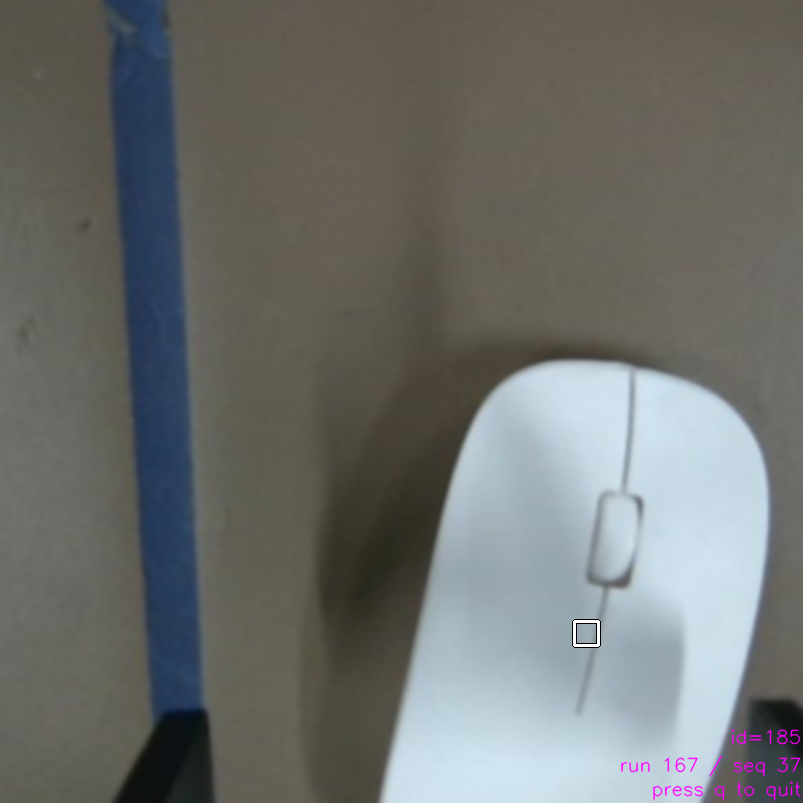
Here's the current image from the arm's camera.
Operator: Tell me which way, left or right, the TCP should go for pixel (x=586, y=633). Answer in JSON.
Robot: {"value": "right"}
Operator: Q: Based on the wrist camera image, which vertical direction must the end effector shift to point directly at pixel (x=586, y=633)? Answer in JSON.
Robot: {"value": "up"}
